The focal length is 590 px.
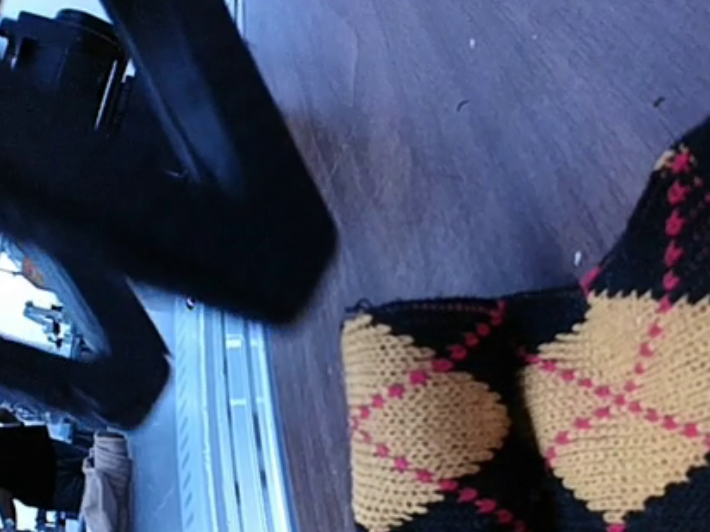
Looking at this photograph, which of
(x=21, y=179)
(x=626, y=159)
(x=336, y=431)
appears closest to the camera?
(x=21, y=179)

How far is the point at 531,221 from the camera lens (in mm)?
102

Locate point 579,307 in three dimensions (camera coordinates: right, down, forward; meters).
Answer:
(0.030, 0.005, 0.074)

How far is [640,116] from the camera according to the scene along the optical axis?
8.3 centimetres

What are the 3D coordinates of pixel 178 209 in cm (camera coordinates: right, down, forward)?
(-1.6, -0.5, 5.1)

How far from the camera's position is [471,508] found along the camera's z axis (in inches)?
2.98

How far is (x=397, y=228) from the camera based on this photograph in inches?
5.67

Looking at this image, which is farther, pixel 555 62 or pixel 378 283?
pixel 378 283

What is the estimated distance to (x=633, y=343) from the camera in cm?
6.3

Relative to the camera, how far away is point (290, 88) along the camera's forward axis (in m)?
0.252

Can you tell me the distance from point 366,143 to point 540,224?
0.081 meters

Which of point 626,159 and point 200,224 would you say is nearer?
point 200,224

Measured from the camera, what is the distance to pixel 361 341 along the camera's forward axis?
86 millimetres

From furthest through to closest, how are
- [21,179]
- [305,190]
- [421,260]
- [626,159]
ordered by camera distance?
[421,260] → [626,159] → [305,190] → [21,179]

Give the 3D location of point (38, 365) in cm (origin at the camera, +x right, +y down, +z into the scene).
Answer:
(-5.3, 1.6, 8.7)

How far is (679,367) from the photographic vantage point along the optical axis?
0.056 metres

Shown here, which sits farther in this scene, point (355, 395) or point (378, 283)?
point (378, 283)

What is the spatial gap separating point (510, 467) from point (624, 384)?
0.023m

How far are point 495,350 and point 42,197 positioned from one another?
0.063 metres

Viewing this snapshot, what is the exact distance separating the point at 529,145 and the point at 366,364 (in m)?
0.053

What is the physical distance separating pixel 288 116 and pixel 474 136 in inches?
5.44

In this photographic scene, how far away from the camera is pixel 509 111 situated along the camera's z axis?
0.113 metres

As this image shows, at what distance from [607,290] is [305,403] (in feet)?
0.396
